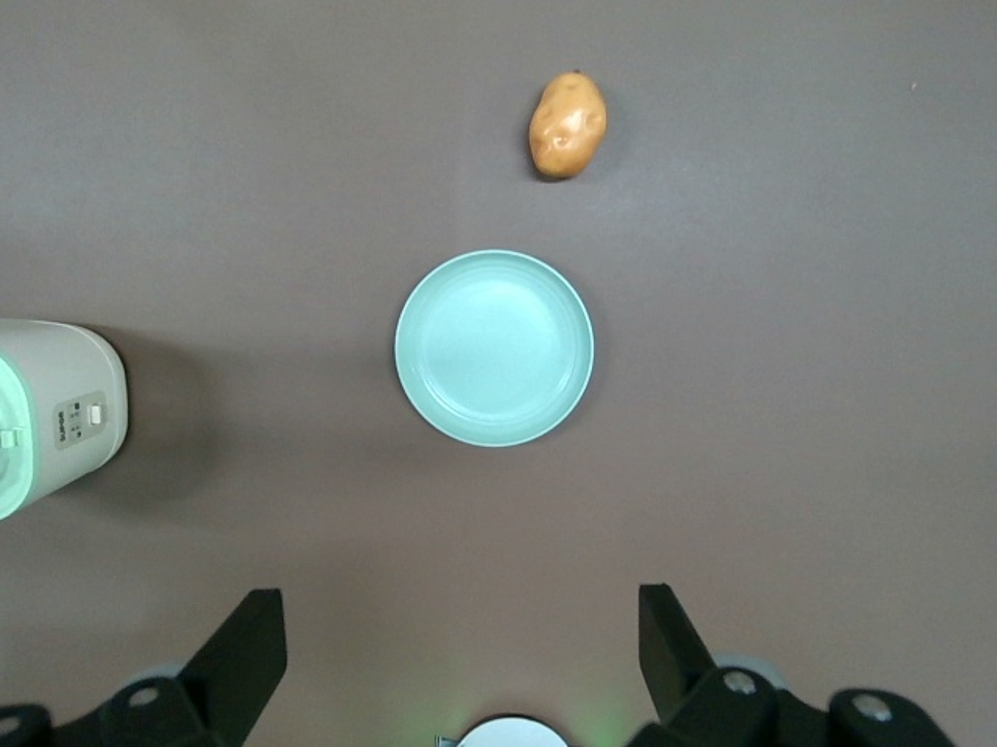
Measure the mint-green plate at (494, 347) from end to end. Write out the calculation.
True span ~ 19.9 cm
Opposite edges: (394, 348), (594, 348)
Span in pixels = 594 - 394 = 200 px
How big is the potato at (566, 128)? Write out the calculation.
True span ~ 9.2 cm
Opposite edges: (546, 177), (588, 78)
Span in pixels = sqrt((588 - 546)**2 + (177 - 78)**2) = 108 px
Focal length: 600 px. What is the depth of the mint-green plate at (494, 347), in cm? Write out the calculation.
Depth = focal length * true span / span in pixels = 600 * 19.9 / 200 = 59.7 cm
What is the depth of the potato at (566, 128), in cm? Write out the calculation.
Depth = focal length * true span / span in pixels = 600 * 9.2 / 108 = 51.1 cm
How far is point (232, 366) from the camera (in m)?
0.632
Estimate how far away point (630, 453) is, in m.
0.640
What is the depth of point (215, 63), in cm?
57.9
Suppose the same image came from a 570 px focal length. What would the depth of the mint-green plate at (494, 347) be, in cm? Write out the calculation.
Depth = focal length * true span / span in pixels = 570 * 19.9 / 200 = 56.7 cm
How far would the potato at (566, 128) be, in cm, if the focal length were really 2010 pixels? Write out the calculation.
Depth = focal length * true span / span in pixels = 2010 * 9.2 / 108 = 171.2 cm
